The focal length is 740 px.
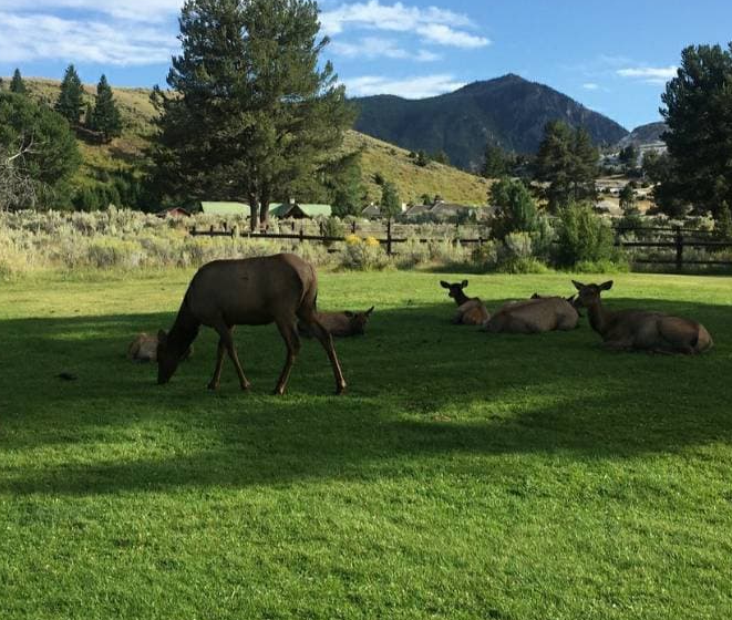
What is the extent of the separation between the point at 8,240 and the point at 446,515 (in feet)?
78.4

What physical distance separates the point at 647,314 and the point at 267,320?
5.06 meters

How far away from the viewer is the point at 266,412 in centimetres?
675

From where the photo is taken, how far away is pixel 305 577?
12.1 ft

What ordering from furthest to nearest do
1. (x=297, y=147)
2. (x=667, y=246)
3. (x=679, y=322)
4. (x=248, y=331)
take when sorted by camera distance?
(x=297, y=147), (x=667, y=246), (x=248, y=331), (x=679, y=322)

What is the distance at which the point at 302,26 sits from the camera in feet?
167

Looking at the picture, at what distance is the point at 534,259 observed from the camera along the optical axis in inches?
935

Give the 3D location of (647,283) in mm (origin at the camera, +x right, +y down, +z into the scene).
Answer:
(7310, -672, 19518)

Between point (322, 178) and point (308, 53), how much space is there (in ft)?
28.5

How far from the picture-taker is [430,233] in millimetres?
49736

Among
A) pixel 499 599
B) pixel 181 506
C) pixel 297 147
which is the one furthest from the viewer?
pixel 297 147

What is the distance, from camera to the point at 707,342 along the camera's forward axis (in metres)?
9.37

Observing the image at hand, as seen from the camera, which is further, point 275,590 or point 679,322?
point 679,322

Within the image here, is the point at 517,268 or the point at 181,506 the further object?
the point at 517,268

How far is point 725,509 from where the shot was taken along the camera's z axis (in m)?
4.58

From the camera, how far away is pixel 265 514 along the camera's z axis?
4.42 meters

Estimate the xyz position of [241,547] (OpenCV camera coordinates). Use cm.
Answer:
(-67, 129, 398)

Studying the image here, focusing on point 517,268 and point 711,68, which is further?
point 711,68

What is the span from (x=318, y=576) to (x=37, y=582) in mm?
1385

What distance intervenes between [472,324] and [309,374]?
4246 millimetres

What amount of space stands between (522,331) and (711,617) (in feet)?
25.2

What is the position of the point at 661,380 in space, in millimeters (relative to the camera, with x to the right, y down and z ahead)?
(3129, 747, 7930)

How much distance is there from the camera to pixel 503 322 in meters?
11.0
